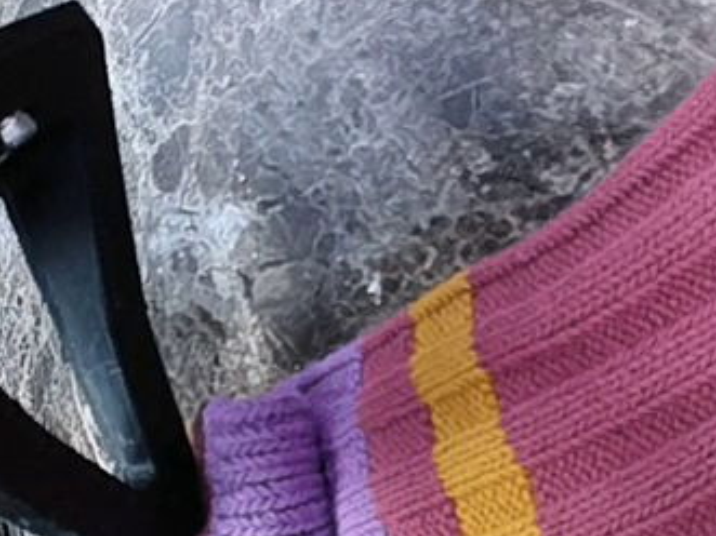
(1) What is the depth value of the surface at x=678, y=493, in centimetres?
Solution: Roughly 6.3 cm.
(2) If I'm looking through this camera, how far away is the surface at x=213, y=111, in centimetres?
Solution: Roughly 15.1 cm.
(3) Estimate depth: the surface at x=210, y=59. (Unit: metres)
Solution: Roughly 0.155 m.
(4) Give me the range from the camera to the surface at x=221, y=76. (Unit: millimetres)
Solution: Roughly 151 mm.
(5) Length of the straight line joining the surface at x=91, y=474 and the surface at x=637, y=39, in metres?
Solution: Roughly 0.083 m.
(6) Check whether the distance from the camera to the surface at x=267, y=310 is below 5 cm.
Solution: No.
